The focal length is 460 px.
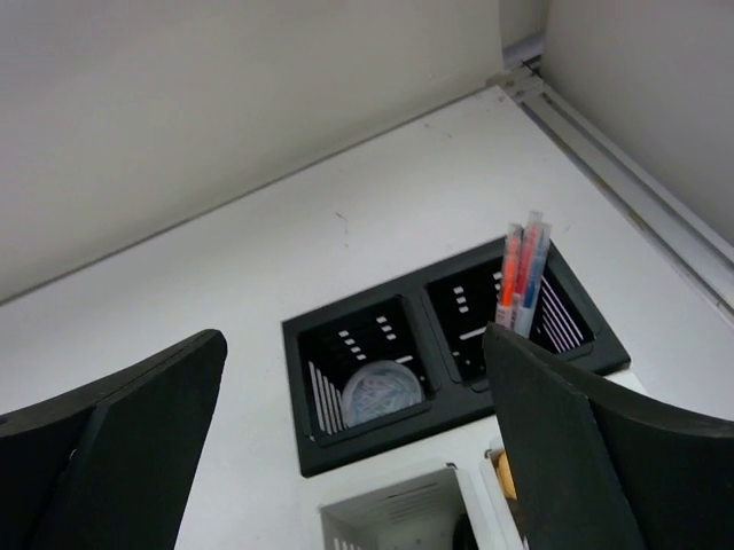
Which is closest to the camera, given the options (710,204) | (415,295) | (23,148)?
(415,295)

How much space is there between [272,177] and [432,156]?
236 millimetres

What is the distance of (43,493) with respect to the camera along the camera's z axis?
67 mm

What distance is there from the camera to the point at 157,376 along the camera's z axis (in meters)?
0.104

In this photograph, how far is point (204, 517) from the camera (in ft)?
1.266

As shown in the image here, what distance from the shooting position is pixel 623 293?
1.271 ft

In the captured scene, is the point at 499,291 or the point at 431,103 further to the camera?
the point at 431,103

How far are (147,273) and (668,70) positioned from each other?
643 millimetres

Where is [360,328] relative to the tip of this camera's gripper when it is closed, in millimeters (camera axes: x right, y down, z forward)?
(-1, 16, 168)

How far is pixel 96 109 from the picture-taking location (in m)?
0.528

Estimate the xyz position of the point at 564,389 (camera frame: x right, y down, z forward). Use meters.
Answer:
(0.040, 0.022, 0.092)

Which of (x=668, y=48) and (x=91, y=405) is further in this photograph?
(x=668, y=48)

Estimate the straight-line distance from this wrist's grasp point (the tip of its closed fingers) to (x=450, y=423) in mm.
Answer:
118

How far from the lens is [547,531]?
9.9 centimetres

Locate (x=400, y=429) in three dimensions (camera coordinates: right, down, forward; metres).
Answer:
(0.017, 0.082, 0.246)

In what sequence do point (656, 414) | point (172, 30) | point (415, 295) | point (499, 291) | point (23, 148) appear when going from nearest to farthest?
point (656, 414) < point (415, 295) < point (499, 291) < point (172, 30) < point (23, 148)

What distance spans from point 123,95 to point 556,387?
59.0 cm

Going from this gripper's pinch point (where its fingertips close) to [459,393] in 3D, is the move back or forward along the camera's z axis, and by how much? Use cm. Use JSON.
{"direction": "forward", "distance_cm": 9.8}

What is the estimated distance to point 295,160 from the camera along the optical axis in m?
0.647

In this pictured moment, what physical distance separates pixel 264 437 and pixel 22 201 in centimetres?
47.1

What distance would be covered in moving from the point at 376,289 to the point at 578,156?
34.5 cm

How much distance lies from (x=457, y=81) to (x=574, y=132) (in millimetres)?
177

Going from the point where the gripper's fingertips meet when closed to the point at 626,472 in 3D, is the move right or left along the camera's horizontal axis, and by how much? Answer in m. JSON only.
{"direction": "right", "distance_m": 0.045}

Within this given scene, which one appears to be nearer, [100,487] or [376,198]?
[100,487]

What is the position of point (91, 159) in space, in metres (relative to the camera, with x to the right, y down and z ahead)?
(-0.354, -0.151, 0.572)

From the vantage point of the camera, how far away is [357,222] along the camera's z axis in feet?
1.767

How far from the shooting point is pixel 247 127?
0.593 m
